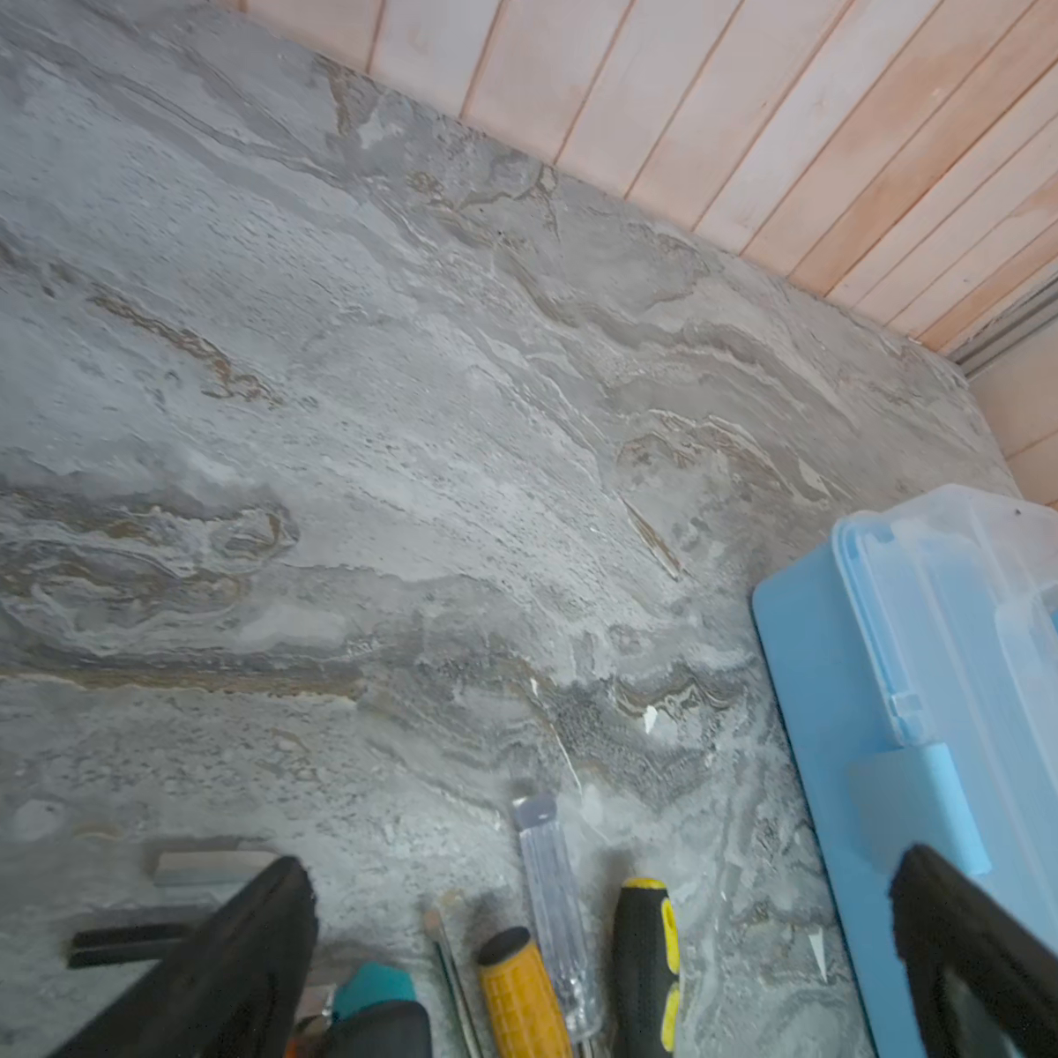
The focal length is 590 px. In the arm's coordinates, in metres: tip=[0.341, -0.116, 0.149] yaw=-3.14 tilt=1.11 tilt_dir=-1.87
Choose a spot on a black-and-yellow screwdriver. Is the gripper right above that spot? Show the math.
Black-and-yellow screwdriver: pixel (644, 923)
Going straight down, the gripper lands at: (376, 917)
Offset right in the picture ≈ 0.094 m
Offset up in the picture ≈ -0.001 m
Picture right, in the arm's axes = (cos(yaw), sin(yaw)) = (cos(-3.14), sin(-3.14)) = (-1.000, -0.002)
Picture up, in the arm's axes = (-sin(yaw), cos(yaw)) = (0.002, -1.000)
Move = offset right × picture right + offset up × picture up = 0.094 × (-1.000, -0.002) + (-0.001) × (0.002, -1.000) = (-0.094, 0.001) m
Target = tip + move = (0.341, -0.116) + (-0.094, 0.001) = (0.247, -0.115) m
Distance to move = √((-0.094)² + 0.001²) = 0.094 m
Lined up (within 0.02 m)? 0.094 ≥ 0.02, so no
